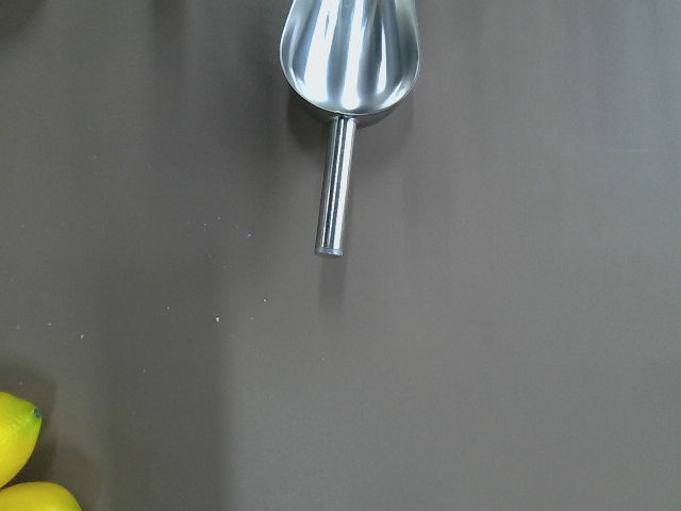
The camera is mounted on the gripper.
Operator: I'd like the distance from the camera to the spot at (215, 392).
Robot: 14.2 inches
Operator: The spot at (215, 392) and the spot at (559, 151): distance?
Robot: 12.6 inches
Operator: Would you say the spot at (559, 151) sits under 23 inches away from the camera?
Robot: yes
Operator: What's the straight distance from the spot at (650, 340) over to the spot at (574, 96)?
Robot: 7.9 inches
